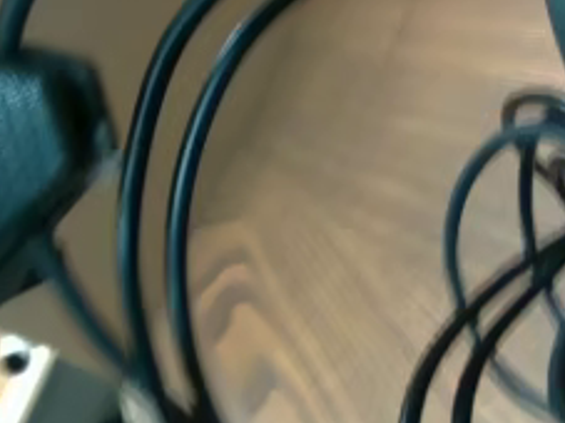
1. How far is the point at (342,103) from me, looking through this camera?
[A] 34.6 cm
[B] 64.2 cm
B
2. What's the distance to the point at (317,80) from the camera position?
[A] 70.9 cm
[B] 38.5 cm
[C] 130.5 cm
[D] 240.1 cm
A
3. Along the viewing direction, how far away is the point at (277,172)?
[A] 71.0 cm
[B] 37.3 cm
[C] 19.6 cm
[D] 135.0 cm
A
